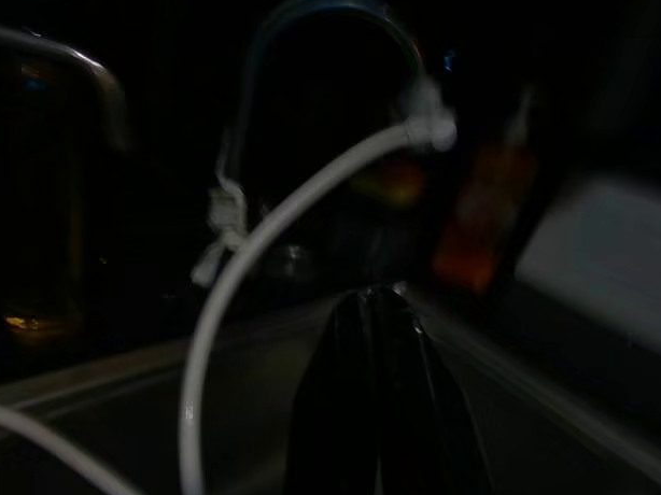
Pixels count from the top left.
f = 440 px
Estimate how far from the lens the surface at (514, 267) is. 29.1 inches, roughly.
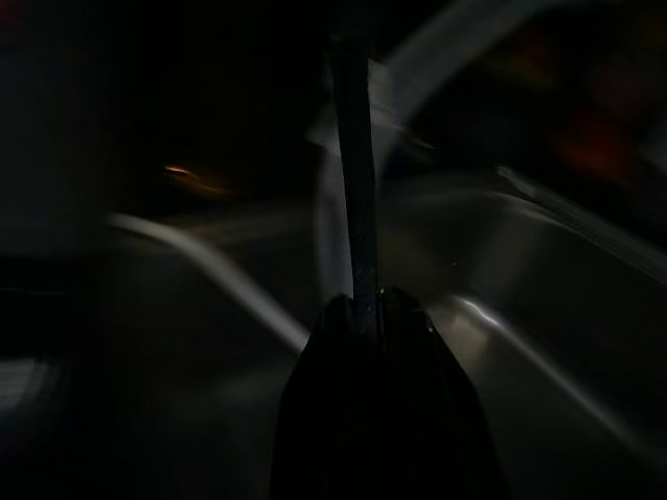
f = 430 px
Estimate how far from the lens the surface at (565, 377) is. 21.3 inches, roughly.
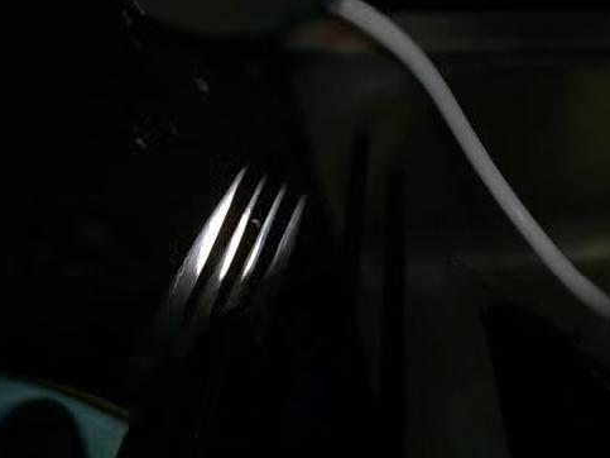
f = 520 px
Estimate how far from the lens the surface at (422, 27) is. 10.9 inches, roughly.
